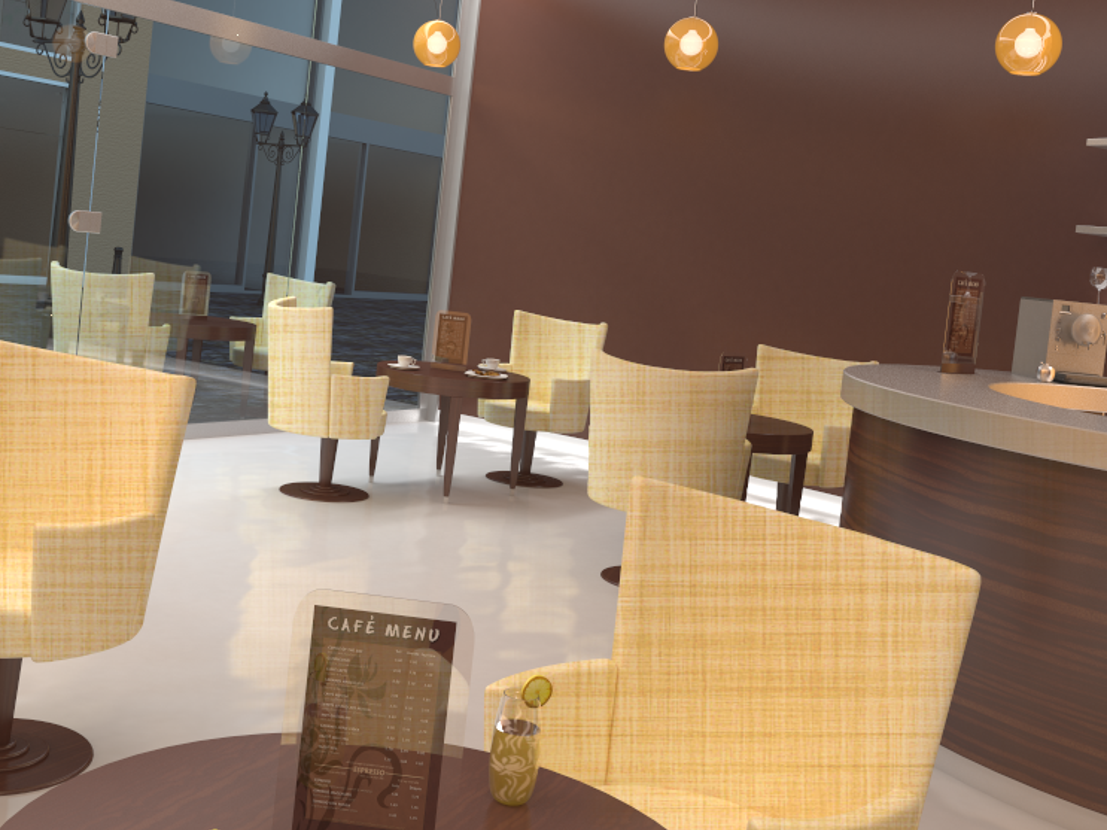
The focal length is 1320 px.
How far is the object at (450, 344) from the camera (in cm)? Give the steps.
Edges: (455, 312), (450, 365)
Physical size ≈ 30.7 cm
Size in the image = sqrt((455 - 450)^2 + (365 - 312)^2) = 53 px
Distance from the camera = focal length * physical size / size in the image = 1320 * 30.7 / 53 = 764.6 cm
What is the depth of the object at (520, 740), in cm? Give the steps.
Edges: (534, 675), (510, 806)
Physical size ≈ 18.0 cm
Size in the image = sqrt((534 - 510)^2 + (806 - 675)^2) = 133 px
Distance from the camera = focal length * physical size / size in the image = 1320 * 18.0 / 133 = 178.6 cm
